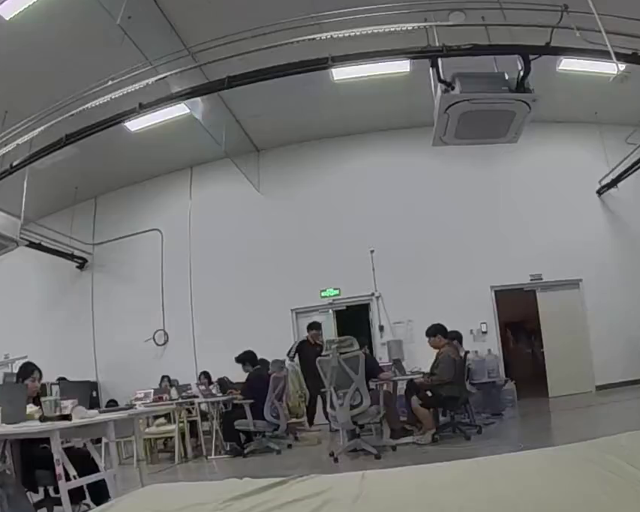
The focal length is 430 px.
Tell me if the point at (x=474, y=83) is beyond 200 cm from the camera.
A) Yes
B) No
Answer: A)
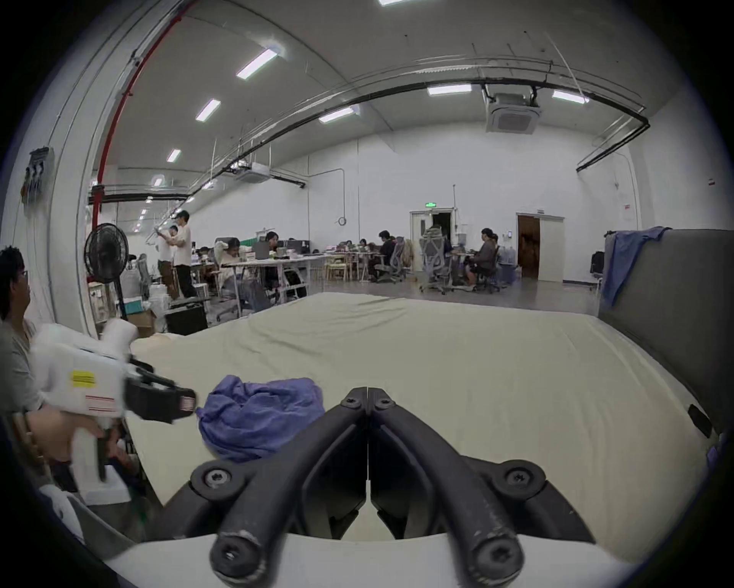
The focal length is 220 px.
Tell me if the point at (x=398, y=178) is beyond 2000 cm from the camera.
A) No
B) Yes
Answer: A)
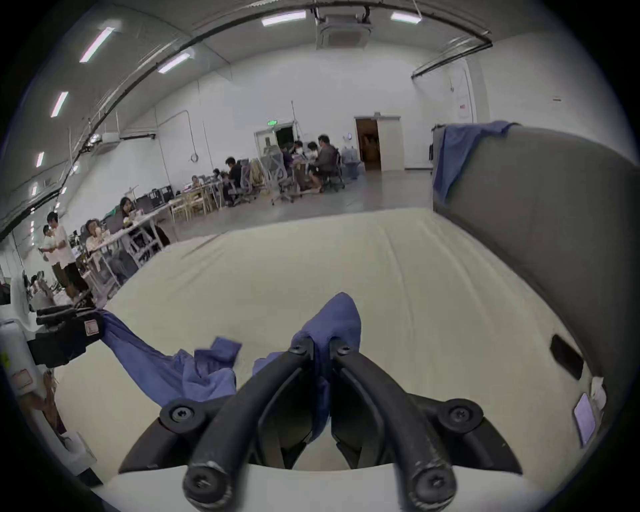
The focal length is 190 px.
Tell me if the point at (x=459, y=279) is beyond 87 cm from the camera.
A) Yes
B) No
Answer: B)
